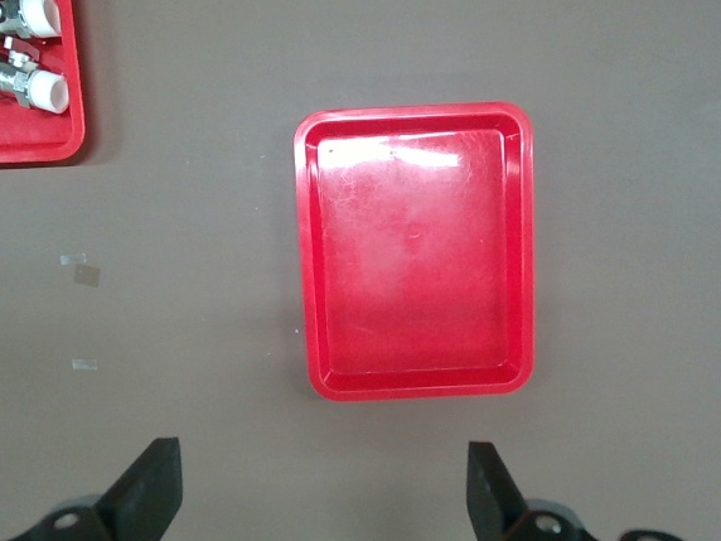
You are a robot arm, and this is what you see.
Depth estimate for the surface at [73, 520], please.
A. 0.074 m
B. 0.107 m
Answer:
B.
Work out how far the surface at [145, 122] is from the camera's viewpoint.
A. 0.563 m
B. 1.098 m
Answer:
A.
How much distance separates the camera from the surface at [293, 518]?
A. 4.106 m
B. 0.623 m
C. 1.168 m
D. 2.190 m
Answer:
B.
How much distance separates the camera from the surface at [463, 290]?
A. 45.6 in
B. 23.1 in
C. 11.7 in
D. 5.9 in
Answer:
B.
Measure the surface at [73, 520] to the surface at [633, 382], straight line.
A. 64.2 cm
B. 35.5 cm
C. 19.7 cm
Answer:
A.
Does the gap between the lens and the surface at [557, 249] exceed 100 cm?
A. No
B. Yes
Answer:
A.
